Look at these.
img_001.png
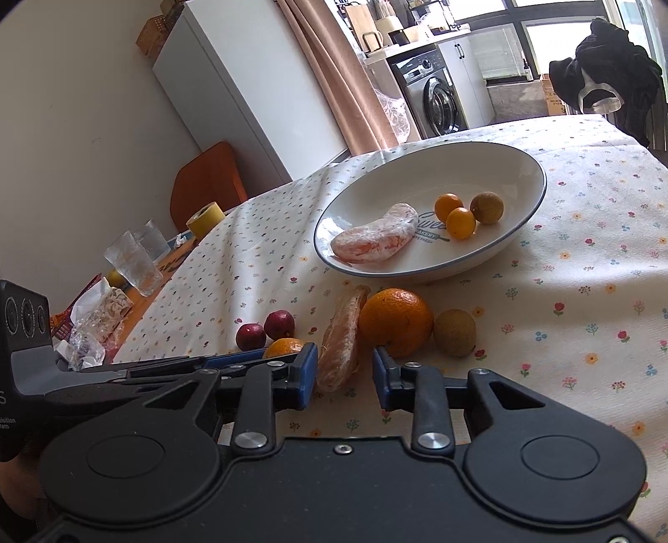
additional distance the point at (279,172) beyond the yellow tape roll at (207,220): 481 mm.
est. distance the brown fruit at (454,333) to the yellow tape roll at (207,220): 559 mm.
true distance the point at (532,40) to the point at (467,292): 2768 mm.
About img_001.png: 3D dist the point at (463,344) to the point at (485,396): 90 mm.
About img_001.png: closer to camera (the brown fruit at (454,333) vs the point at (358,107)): The brown fruit at (454,333).
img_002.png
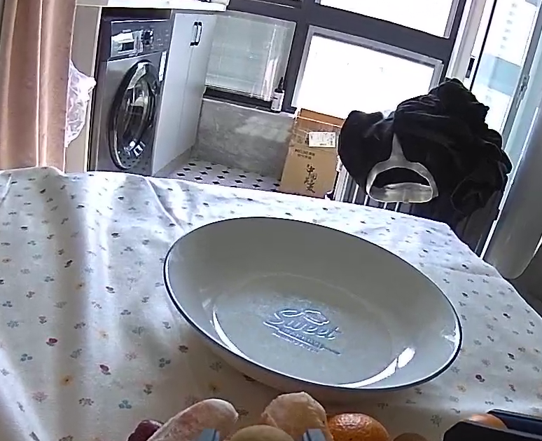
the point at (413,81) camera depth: 2802 mm.
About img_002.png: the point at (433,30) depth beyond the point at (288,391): 2337 mm.
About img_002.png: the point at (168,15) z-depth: 2027 mm.
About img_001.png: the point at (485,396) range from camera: 71 mm.
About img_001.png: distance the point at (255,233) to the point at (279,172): 684 mm.
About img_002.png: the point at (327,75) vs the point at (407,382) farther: The point at (327,75).
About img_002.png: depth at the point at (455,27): 2561 mm.
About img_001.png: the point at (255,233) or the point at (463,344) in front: The point at (463,344).
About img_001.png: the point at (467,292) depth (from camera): 195 mm.
